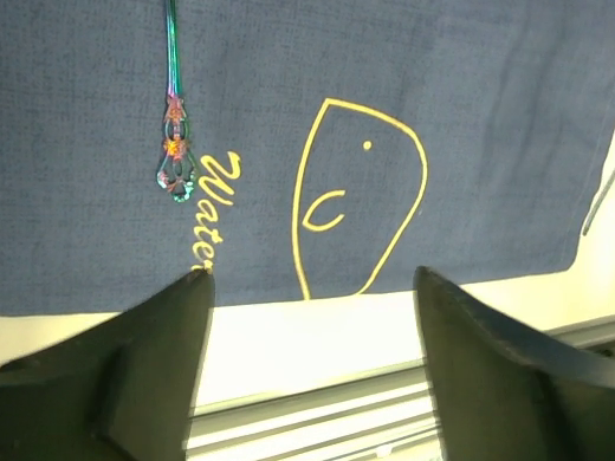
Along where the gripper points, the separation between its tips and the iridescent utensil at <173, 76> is 0.150 meters.
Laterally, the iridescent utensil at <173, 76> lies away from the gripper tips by 0.080 meters left.
